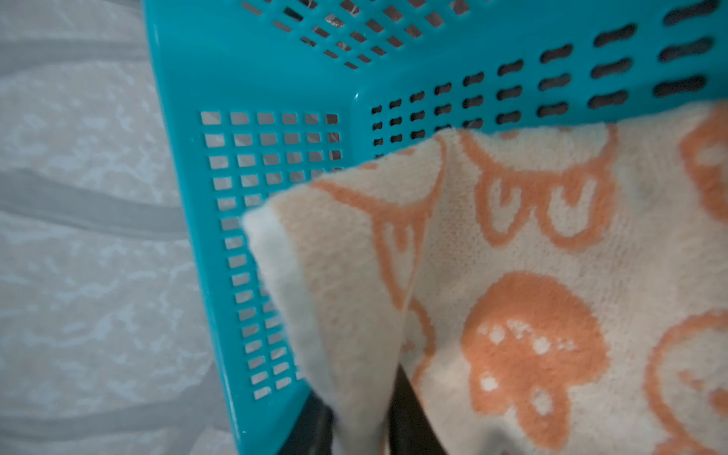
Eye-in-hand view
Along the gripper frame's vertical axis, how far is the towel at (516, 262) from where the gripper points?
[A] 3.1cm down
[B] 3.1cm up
B
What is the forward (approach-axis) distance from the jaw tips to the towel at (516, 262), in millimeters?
21mm.
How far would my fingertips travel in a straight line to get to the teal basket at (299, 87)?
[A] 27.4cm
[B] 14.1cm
B
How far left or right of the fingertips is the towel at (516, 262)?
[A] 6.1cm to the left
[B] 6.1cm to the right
B
